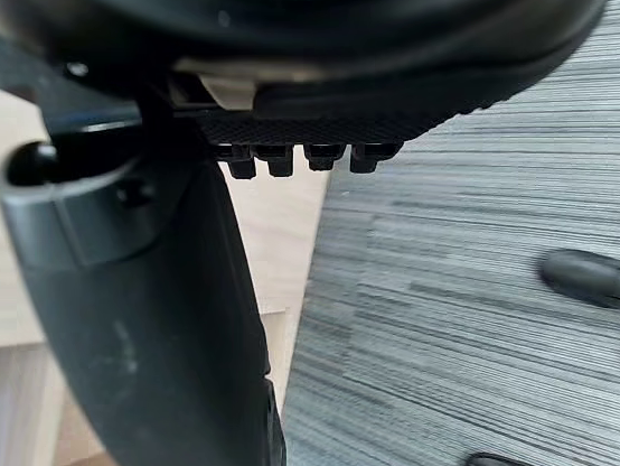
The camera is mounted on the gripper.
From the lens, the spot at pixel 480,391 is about 51.8 cm away.
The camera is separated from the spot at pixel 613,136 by 48.1 cm.
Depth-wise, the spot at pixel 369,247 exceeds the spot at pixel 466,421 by 11.8 cm.
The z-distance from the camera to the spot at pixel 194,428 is 6.4 cm.
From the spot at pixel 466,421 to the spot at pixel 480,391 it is 5.4 cm.
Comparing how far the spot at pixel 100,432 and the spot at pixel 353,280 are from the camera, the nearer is the spot at pixel 100,432.
